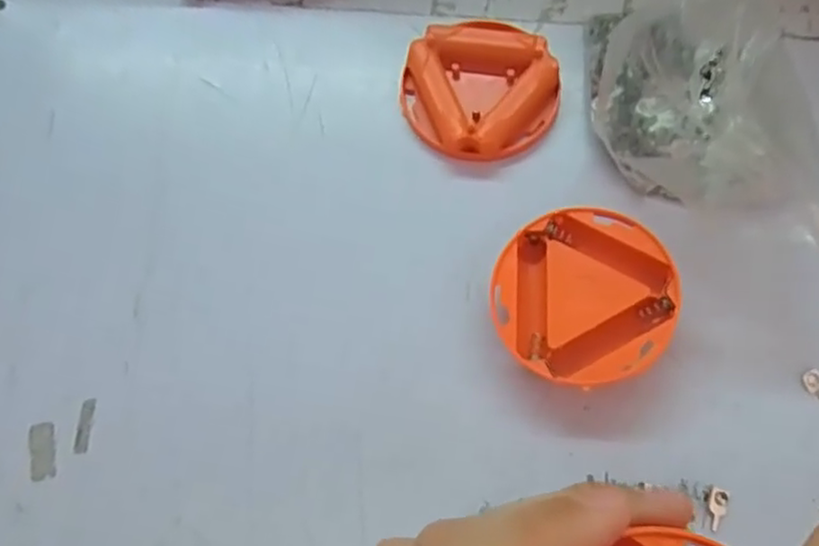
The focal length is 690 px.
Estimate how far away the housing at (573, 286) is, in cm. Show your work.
Edges: (489, 297), (680, 297)
Actual size ≈ 6.9 cm
Size in the image = 680 - 489 = 191 px
Depth = focal length × actual size / size in the image = 690 × 6.9 / 191 = 24.9 cm
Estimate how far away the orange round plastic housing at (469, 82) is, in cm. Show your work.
Edges: (400, 90), (559, 90)
Actual size ≈ 6.5 cm
Size in the image = 559 - 400 = 159 px
Depth = focal length × actual size / size in the image = 690 × 6.5 / 159 = 28.2 cm
